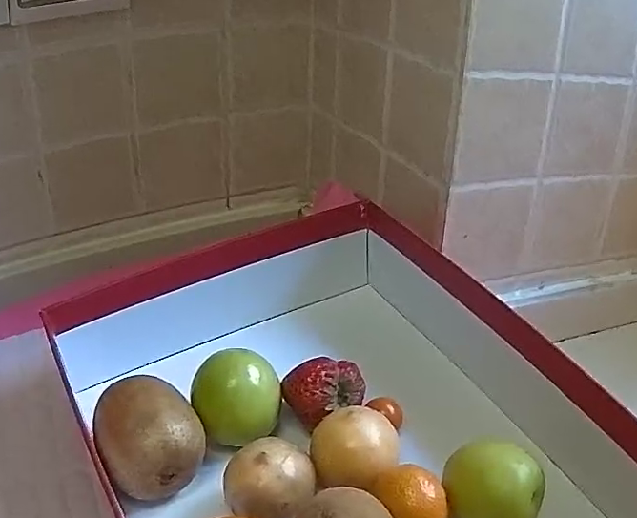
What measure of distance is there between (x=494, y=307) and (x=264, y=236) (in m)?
0.15

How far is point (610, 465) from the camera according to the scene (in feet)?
1.02

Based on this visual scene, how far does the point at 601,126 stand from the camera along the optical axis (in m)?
0.47

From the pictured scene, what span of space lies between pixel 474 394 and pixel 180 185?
30.2 cm

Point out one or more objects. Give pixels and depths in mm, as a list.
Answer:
- red box [542,346]: 344 mm

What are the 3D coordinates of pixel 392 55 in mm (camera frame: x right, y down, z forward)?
(49, -141, 474)

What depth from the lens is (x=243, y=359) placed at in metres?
0.37

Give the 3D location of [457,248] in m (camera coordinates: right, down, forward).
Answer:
(0.091, -0.009, 0.470)

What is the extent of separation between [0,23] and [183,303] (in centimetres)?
24.4

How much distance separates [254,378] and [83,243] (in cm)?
26.1

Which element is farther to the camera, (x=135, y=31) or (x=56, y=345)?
(x=135, y=31)

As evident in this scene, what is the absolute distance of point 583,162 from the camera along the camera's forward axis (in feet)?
1.58

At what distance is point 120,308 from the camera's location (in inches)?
16.41

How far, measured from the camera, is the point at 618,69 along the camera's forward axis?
45.5 cm

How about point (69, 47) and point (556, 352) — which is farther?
point (69, 47)

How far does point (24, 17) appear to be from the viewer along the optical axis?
0.46m

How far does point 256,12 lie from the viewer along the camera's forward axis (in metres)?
0.54

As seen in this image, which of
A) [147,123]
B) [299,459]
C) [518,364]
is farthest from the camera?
[147,123]
